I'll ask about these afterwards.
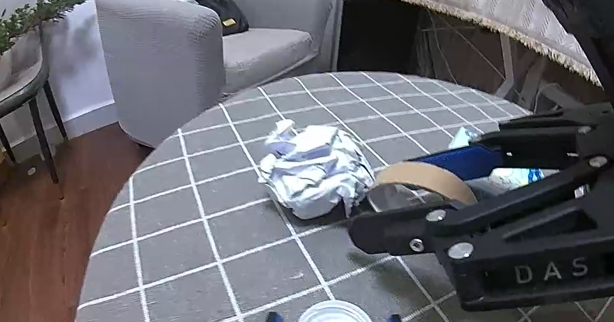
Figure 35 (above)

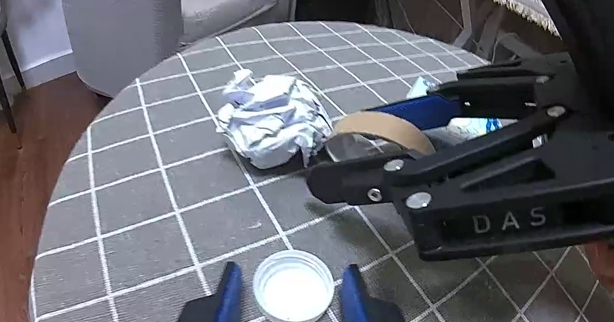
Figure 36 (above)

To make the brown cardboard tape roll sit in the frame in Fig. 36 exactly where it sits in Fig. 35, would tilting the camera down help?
No.
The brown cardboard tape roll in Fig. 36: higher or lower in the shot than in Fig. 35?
Higher.
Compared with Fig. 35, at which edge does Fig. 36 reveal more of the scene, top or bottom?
Bottom.
